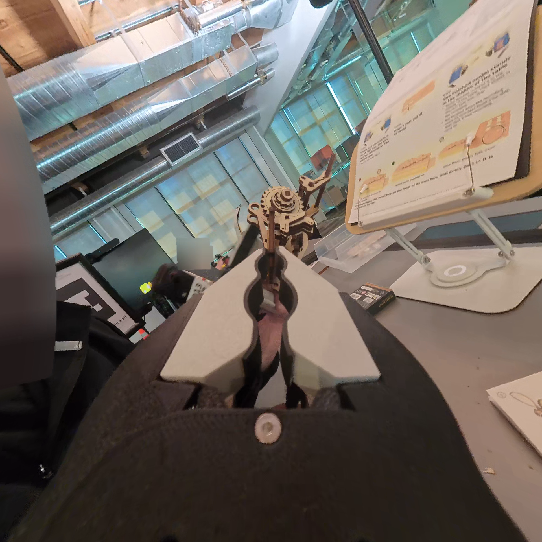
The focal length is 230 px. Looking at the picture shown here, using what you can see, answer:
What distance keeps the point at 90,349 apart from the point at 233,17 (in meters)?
3.591

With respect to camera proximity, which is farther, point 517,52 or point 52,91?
point 52,91

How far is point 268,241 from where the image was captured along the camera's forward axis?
15.5cm

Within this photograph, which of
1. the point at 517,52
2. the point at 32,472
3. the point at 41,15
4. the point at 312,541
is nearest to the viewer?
the point at 312,541

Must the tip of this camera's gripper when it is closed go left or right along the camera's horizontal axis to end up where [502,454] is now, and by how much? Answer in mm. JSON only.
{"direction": "right", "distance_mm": 215}

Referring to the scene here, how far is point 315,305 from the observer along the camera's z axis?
0.291 ft

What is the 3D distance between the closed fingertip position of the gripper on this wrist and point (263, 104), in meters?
5.439

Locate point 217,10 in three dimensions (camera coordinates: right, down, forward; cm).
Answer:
(-53.1, -260.6, 227.1)

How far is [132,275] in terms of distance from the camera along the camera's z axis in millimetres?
3502

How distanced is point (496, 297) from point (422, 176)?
221 millimetres

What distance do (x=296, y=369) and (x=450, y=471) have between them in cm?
3.9

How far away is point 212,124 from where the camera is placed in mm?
4759

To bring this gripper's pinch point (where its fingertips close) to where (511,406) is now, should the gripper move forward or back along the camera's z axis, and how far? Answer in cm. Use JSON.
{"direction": "forward", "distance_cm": 6.9}

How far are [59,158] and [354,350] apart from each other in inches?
148.19

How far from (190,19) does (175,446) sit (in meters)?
3.490

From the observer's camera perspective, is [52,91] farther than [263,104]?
No

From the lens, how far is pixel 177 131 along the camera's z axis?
447.1 cm

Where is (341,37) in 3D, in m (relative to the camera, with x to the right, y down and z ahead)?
(1.243, -4.113, 4.014)

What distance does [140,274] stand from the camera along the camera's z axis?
3.538 metres

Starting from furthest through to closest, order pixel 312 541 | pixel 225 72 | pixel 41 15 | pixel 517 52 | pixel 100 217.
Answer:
pixel 100 217
pixel 225 72
pixel 41 15
pixel 517 52
pixel 312 541

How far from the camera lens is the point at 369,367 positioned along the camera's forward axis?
0.217 ft

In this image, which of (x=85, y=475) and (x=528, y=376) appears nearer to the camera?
(x=85, y=475)

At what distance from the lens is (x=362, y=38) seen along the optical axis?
4.013 m

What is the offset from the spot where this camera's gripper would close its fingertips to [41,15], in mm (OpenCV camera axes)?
(-2002, -2216, 1830)

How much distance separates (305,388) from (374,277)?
0.604 m

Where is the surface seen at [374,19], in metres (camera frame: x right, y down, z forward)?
(1.638, -3.996, 3.611)

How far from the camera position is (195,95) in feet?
9.969
